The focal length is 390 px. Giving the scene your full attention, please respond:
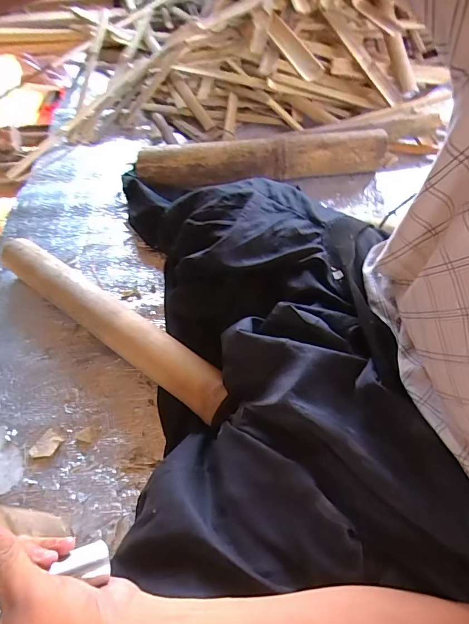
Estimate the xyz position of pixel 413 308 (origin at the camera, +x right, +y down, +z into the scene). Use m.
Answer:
(0.155, -0.003, 0.336)

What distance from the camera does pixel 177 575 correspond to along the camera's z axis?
0.343 meters

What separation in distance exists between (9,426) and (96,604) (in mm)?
420

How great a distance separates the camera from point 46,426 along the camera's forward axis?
0.580 m

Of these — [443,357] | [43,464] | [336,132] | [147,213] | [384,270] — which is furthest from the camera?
[336,132]

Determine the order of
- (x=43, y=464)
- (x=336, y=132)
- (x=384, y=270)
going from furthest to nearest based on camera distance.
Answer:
(x=336, y=132), (x=43, y=464), (x=384, y=270)

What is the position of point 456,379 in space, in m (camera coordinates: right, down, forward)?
(0.169, 0.051, 0.295)

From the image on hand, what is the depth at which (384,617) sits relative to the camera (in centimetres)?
28.4

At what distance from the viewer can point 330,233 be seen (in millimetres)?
560

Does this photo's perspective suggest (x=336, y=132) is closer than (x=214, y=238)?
No

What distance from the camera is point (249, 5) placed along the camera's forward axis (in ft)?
2.915

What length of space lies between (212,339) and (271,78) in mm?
713

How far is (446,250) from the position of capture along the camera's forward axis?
27.0cm

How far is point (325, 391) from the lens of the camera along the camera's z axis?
0.386 m

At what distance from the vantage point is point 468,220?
0.243 m

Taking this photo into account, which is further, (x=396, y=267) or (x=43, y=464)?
(x=43, y=464)

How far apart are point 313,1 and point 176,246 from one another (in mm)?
729

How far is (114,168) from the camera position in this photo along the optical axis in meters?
0.948

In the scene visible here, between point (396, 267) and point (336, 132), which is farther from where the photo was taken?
point (336, 132)

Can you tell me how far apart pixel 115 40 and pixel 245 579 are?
1.387 metres

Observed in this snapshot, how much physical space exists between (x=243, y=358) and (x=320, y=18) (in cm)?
94.1

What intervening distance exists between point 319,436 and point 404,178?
26.28 inches

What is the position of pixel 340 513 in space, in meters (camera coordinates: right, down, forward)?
(0.092, 0.175, 0.337)
